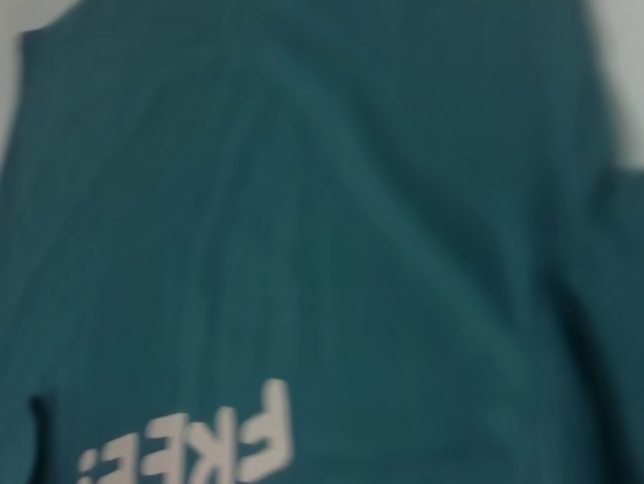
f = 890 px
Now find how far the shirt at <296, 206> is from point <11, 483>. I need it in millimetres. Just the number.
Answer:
271
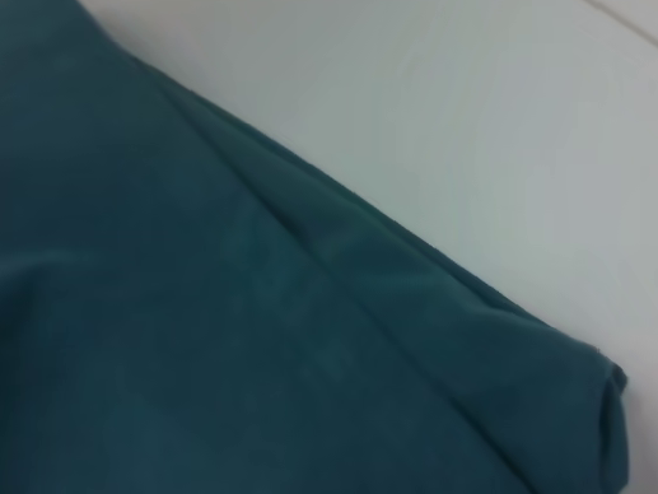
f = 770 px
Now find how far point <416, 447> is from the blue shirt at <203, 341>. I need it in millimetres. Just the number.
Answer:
69
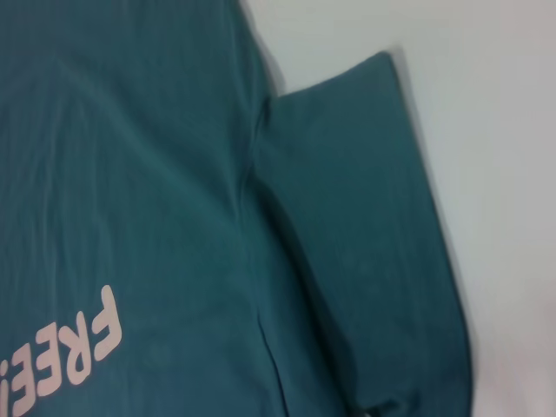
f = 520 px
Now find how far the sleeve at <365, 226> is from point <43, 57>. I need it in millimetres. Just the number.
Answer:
410
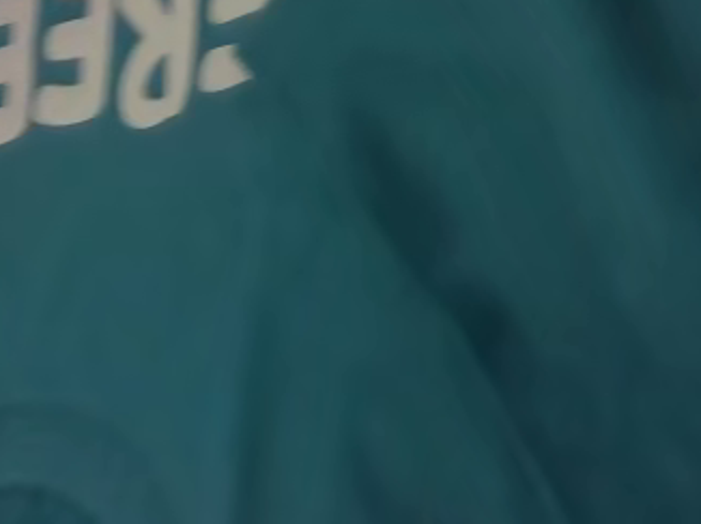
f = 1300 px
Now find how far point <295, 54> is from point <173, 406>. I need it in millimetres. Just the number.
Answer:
99
